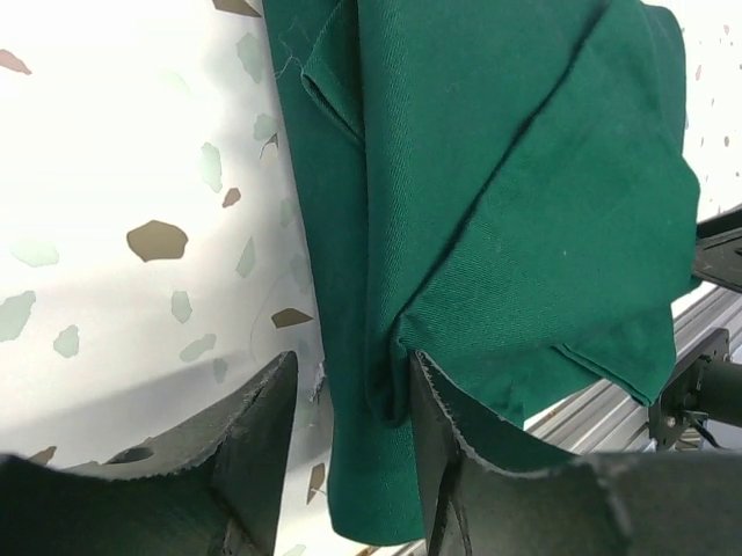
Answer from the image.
[request] Robot, how far forward along the gripper's axis is the green cloth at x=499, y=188 from your fingertips in centimeters? Round it. Write numbers in words.
[reply] Six centimetres
[request] What's the left-right separation from the fingertips to the green cloth in centimeters? Round it. Write numbers in words.
[reply] Right: five centimetres
